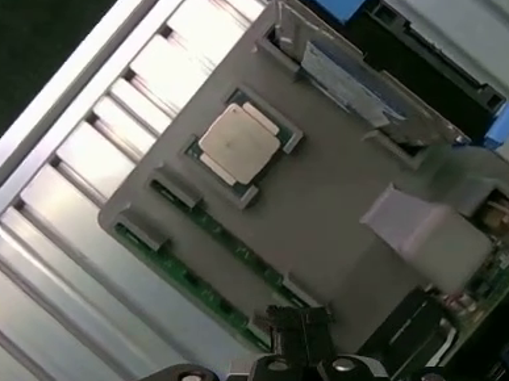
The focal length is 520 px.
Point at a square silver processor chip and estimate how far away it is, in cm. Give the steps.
Pixel: (238, 142)
Endpoints: (211, 125), (262, 168)
Size in the image = √((262 - 211)² + (168 - 125)²) = 67 px
True size ≈ 4.4 cm
Distance = focal length · true size / size in the image = 520 · 4.4 / 67 = 34.1 cm
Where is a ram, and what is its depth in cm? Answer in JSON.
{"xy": [228, 239], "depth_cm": 33.9}
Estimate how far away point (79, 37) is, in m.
1.223
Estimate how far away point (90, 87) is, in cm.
36.4
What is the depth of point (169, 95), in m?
0.362
